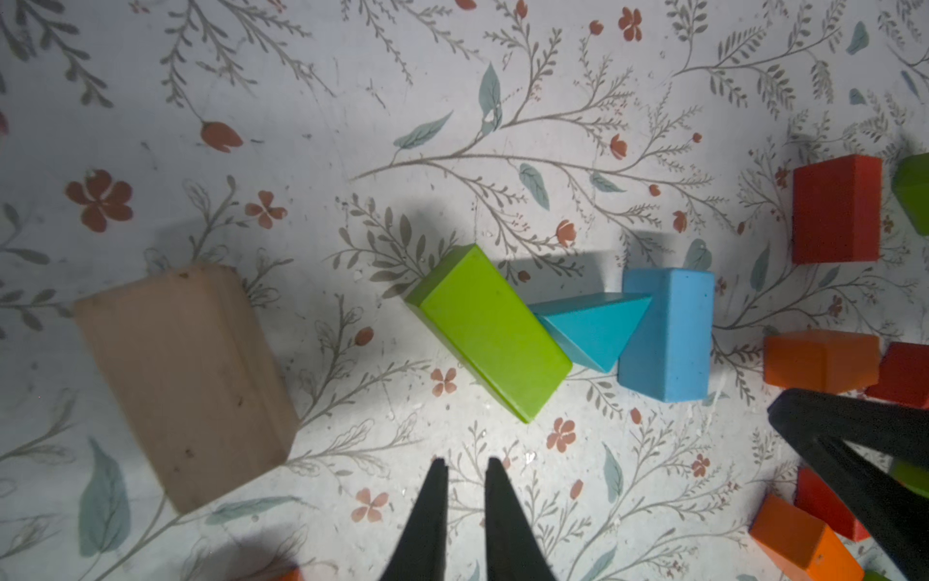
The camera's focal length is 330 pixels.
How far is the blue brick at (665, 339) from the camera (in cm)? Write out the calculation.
Physical size ≈ 5.5 cm
Edges: (662, 400), (669, 268)
Apparent size = sqrt((669 - 662)^2 + (400 - 268)^2) = 132 px
Distance = focal length * physical size / apparent size = 330 * 5.5 / 132 = 13.8 cm
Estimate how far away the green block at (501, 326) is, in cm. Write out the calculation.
Physical size ≈ 2.9 cm
Edges: (464, 362), (524, 304)
Apparent size = sqrt((524 - 464)^2 + (362 - 304)^2) = 83 px
Distance = focal length * physical size / apparent size = 330 * 2.9 / 83 = 11.5 cm
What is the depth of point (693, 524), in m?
0.192
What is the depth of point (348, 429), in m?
0.126
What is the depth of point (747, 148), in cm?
20.0
